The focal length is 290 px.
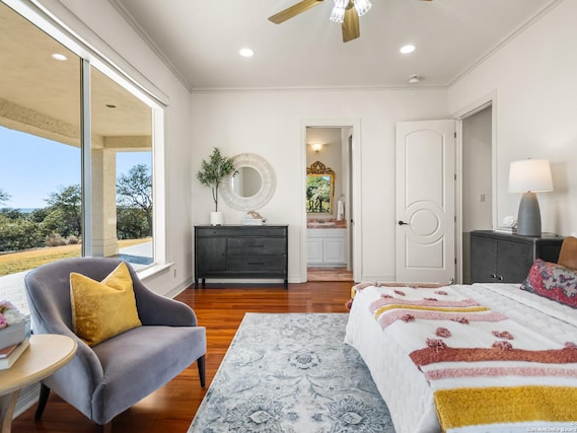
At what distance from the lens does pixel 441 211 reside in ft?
13.6

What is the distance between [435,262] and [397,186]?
1.21m

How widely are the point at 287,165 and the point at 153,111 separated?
186 cm

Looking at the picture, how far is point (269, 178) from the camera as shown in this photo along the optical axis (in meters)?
4.32

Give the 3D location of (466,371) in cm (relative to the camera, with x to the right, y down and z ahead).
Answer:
(62, 54, 101)

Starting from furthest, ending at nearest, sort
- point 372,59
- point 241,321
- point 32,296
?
point 372,59 > point 241,321 > point 32,296

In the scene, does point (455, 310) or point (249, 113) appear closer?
point (455, 310)

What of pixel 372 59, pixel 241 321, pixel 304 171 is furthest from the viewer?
pixel 304 171

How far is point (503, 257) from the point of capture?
8.55 ft

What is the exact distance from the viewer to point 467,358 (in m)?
1.08

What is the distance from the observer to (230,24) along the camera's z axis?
2.78 metres

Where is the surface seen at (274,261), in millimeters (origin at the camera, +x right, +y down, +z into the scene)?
(-195, 616, 4043)

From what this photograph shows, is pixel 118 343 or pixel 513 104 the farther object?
pixel 513 104

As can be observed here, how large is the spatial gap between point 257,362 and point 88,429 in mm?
1001

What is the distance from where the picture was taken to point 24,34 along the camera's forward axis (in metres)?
1.84

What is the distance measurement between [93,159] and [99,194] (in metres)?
0.29

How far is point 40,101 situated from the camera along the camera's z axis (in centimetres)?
194

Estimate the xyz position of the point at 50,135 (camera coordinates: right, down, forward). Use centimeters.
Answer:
(-162, -55, 200)

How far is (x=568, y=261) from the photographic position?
1901mm

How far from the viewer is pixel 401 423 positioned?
1215 millimetres

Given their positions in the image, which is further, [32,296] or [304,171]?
[304,171]

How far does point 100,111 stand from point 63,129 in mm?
524

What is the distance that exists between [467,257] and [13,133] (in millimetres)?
5013
